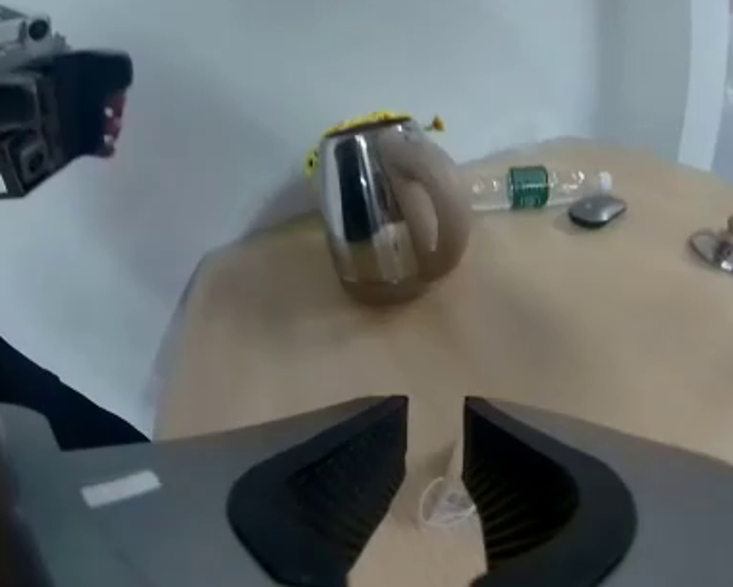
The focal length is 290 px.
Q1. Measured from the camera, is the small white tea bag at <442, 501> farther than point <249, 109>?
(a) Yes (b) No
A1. b

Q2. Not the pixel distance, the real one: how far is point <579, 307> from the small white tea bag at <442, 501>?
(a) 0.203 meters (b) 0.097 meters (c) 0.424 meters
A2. a

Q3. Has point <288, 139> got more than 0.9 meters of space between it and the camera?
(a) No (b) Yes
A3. a

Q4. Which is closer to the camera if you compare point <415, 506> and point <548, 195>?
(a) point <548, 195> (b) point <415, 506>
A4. b

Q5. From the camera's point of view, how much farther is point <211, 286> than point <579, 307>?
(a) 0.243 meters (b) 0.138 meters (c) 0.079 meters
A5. a

